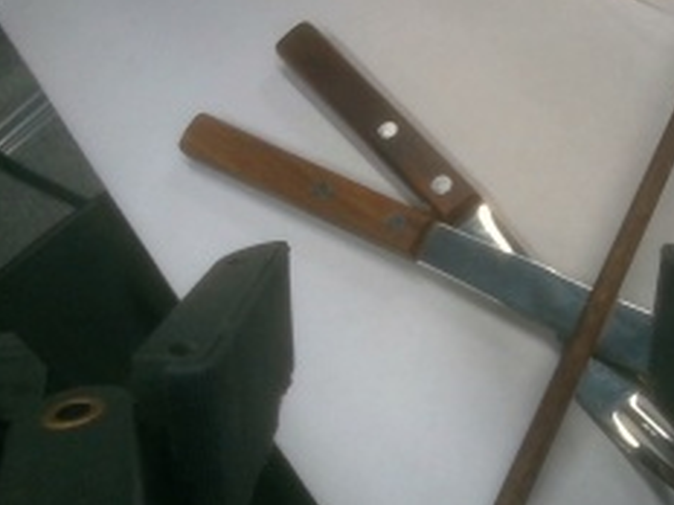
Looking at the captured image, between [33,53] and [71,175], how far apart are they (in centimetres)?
101.2

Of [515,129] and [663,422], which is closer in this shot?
[663,422]

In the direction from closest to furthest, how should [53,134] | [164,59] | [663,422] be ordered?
[663,422]
[164,59]
[53,134]

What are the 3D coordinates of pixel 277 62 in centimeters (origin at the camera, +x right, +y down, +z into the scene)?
(-2.1, -6.9, 23.3)

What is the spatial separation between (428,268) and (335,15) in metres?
0.109

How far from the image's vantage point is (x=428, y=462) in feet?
0.524

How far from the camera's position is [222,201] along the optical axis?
0.216 m

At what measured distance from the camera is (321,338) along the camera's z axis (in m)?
0.184

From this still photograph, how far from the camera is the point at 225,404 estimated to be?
73 mm

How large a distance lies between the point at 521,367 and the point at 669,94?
0.092m

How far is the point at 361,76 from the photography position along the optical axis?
0.207 m

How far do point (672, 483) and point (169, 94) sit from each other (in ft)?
0.683

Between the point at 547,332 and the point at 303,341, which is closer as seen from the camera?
the point at 547,332

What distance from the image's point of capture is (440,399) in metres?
0.165

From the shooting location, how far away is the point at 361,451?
0.167 metres

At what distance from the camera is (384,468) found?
0.163m

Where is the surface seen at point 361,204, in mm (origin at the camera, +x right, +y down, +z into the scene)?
(8, -14, 186)

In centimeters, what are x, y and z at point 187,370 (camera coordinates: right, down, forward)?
(-1.6, 1.3, 7.0)

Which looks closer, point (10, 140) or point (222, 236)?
point (222, 236)

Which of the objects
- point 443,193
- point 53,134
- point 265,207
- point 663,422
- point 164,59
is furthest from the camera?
point 53,134

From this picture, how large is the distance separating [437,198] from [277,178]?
0.175 feet

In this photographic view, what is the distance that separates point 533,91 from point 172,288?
0.427 ft

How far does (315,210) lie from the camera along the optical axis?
19.2 cm
